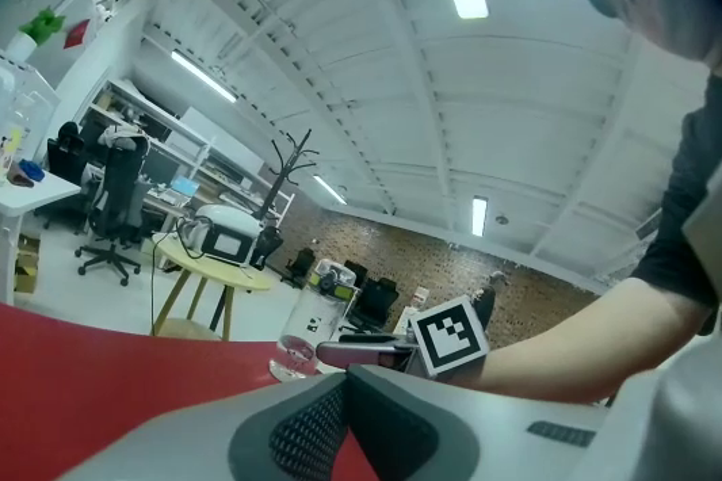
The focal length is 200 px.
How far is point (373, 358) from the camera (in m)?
0.234
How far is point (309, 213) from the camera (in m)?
5.952
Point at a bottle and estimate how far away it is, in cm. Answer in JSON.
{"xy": [324, 298], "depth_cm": 26.8}
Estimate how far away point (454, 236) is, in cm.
400.9
